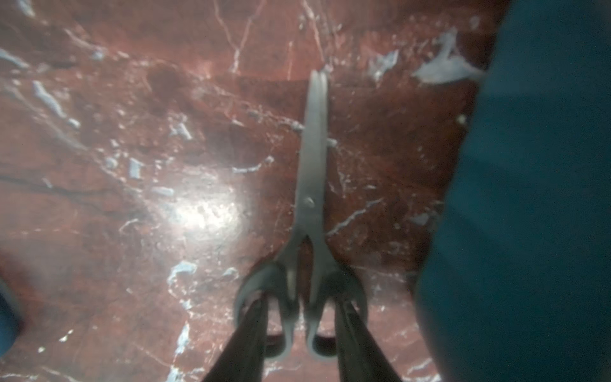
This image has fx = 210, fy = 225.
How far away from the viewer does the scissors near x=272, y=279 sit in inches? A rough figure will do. As far as I can tell, the scissors near x=272, y=279 are 4 in from the camera.
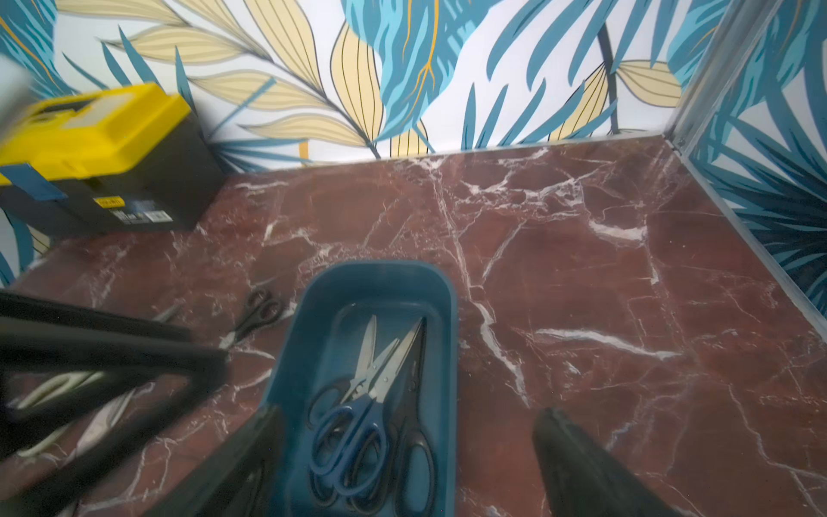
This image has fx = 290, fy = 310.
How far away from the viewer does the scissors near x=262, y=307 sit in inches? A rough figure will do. As far as I can tell, the scissors near x=262, y=307 are 15 in from the camera.
